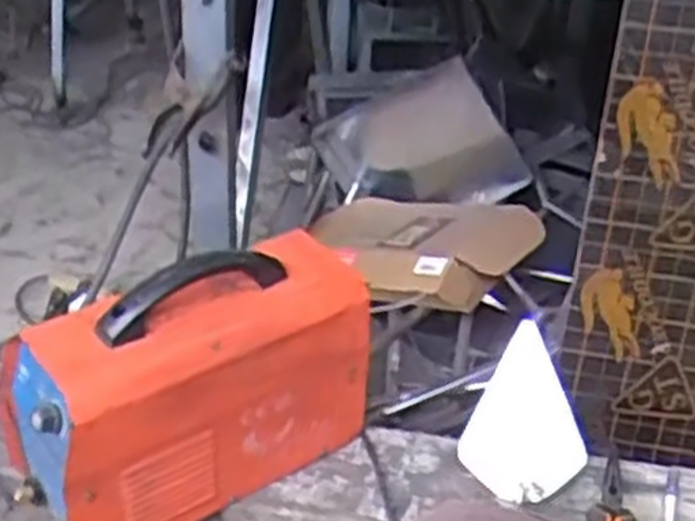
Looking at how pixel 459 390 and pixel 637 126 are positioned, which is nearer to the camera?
pixel 637 126

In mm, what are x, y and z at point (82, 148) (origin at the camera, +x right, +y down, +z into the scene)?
(-600, -253, 2292)

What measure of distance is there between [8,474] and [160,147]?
37.2 centimetres

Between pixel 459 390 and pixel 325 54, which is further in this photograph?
pixel 325 54

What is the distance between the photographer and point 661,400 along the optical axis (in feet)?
3.69

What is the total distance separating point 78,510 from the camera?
2.784ft

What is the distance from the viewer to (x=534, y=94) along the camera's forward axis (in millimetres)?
1967

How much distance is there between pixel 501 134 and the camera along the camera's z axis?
1.71 meters

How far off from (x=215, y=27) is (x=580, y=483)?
2.005 feet

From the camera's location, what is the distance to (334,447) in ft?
3.42

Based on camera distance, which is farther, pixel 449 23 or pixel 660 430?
pixel 449 23

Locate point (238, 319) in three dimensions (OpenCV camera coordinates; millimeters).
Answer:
(-97, 52, 892)

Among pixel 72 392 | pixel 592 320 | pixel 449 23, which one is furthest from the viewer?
pixel 449 23

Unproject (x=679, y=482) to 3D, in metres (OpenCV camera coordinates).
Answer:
(0.342, 0.229, 1.034)

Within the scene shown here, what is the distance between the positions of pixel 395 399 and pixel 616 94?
1.816 ft

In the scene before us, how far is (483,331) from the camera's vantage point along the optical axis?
177.5 cm

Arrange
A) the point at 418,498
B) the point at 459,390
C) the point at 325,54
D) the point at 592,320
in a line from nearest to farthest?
the point at 418,498
the point at 592,320
the point at 459,390
the point at 325,54

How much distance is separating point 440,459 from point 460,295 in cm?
46.2

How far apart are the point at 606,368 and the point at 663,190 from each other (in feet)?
0.69

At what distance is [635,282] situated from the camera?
3.537 ft

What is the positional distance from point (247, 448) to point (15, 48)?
73.95 inches

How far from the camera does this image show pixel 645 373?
1115 millimetres

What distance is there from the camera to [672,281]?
1.06 meters
